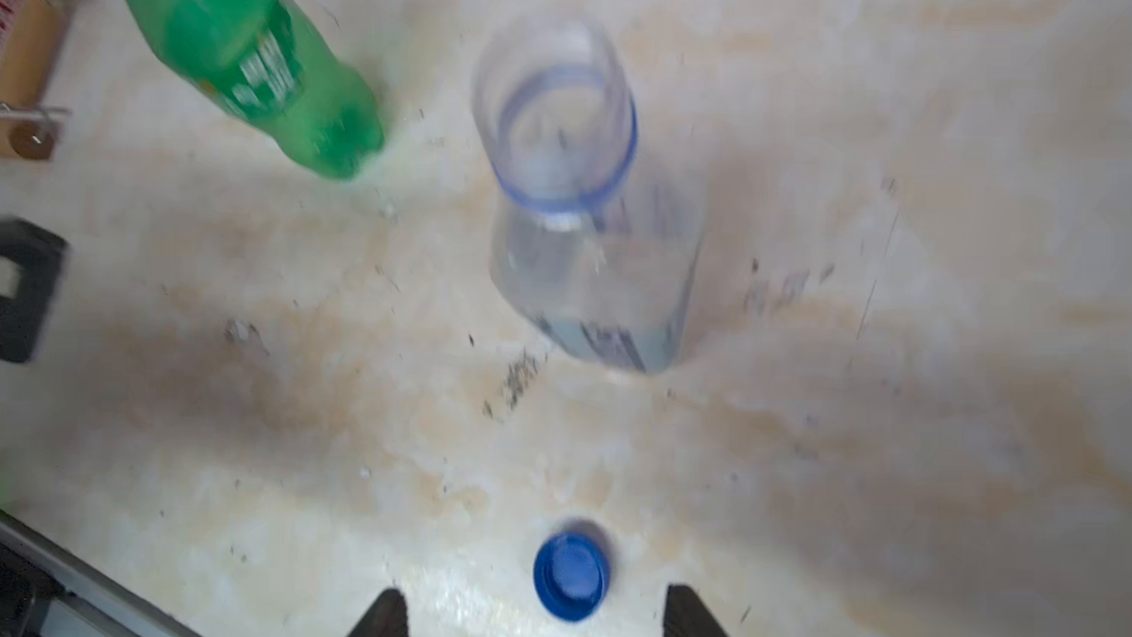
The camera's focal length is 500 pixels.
Which way the blue cap at 568,568 moves to reach the green bottle, left or right in the image: left.
Looking at the image, the green bottle is positioned relative to the blue cap at 568,568 in this vertical direction: up.
